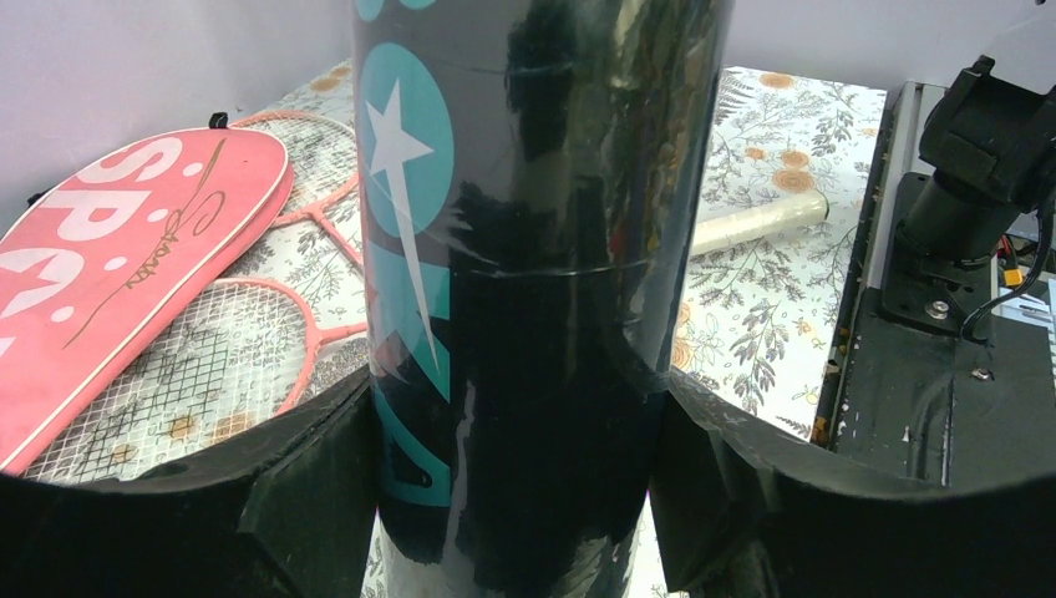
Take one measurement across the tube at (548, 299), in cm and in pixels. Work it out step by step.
Real size ≈ 5.7 cm
Edges: (367, 299), (678, 299)
Apparent size = 678 − 367 = 311 px
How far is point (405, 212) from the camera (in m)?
0.085
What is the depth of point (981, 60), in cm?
33.4
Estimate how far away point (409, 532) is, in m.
0.113
